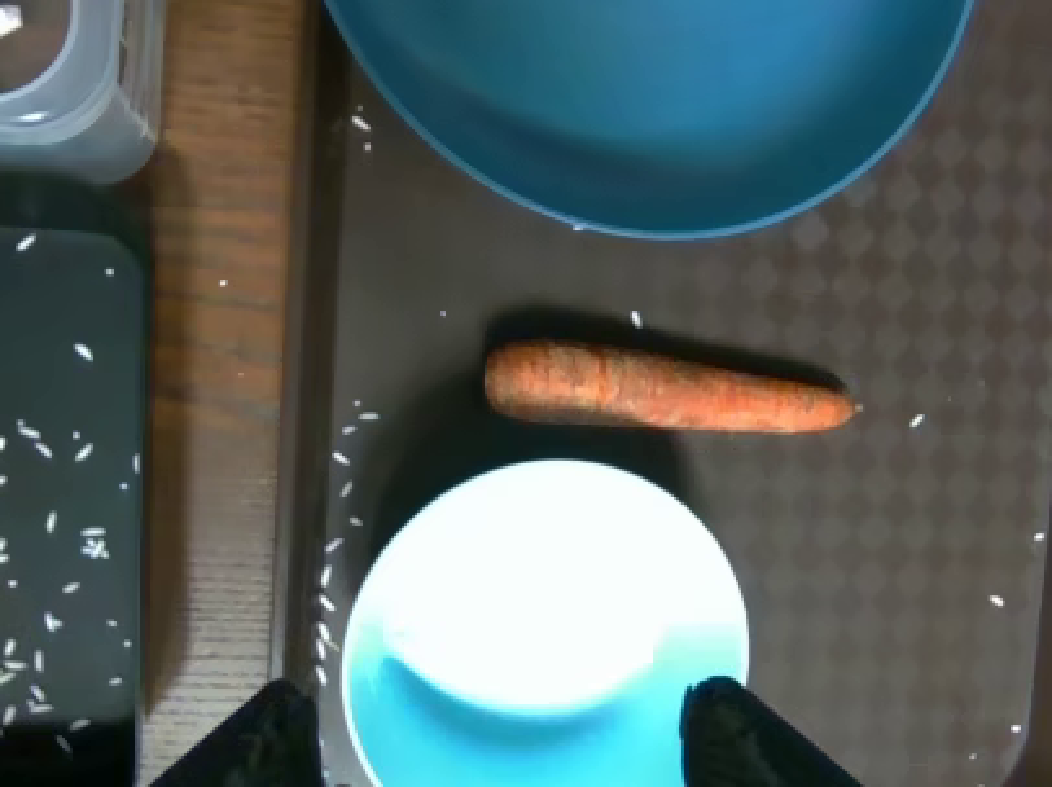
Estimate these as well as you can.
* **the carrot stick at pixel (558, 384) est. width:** 2 cm.
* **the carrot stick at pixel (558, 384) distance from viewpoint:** 26 cm.
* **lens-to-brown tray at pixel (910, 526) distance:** 31 cm.
